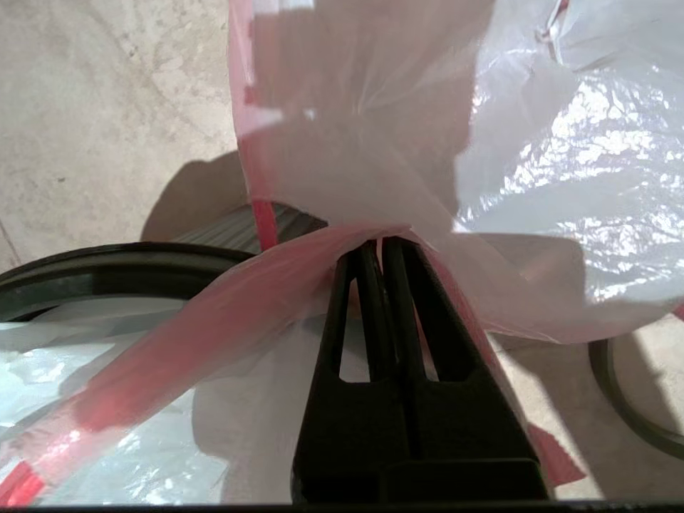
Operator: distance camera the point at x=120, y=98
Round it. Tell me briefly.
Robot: The camera is separated from the point at x=120, y=98 by 38 centimeters.
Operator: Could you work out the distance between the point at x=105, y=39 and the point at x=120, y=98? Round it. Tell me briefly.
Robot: The estimated distance from the point at x=120, y=98 to the point at x=105, y=39 is 4 centimeters.
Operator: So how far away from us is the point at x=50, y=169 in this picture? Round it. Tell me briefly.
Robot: The point at x=50, y=169 is at a depth of 40 centimeters.
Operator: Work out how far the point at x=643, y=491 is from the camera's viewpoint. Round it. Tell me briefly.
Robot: The camera sees the point at x=643, y=491 at a depth of 45 centimeters.
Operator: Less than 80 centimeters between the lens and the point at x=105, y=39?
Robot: Yes.
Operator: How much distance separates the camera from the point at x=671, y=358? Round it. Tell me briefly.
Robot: The point at x=671, y=358 appears at a camera distance of 40 centimeters.
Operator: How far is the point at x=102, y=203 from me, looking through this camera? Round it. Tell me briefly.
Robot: The camera is separated from the point at x=102, y=203 by 40 centimeters.
